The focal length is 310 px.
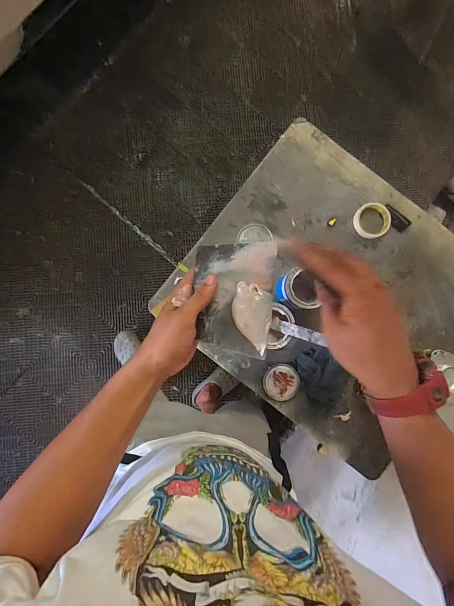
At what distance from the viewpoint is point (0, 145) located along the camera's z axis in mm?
1335

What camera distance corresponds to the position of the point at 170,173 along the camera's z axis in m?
1.466

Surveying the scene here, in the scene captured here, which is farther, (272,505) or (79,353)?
(79,353)

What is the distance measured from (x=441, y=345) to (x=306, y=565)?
760mm

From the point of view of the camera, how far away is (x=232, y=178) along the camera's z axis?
1.478 metres

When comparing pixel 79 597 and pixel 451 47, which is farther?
pixel 451 47

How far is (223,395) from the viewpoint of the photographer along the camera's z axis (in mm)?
1328

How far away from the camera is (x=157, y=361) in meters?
0.350

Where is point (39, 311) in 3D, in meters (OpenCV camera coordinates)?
(-0.853, 0.039, 1.393)

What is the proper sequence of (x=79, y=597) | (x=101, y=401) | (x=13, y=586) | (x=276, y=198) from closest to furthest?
(x=79, y=597)
(x=13, y=586)
(x=101, y=401)
(x=276, y=198)

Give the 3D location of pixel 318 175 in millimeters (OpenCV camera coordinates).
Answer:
(252, -350, 844)

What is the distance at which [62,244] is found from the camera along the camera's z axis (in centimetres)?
141.5

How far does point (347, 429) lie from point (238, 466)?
20.75 inches

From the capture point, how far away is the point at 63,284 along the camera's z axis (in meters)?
1.398

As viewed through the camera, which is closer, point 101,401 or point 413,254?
point 101,401

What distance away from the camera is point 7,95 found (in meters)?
1.250

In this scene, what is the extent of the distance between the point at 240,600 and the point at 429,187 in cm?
182.8

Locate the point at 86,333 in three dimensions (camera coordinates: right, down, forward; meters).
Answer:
(-0.653, 0.143, 1.425)

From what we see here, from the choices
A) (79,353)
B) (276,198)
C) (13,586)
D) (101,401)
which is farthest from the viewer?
(79,353)

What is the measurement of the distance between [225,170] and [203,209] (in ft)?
0.724

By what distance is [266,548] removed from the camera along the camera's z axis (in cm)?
29.0

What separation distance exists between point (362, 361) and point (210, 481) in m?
0.228

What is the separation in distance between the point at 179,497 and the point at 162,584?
118mm
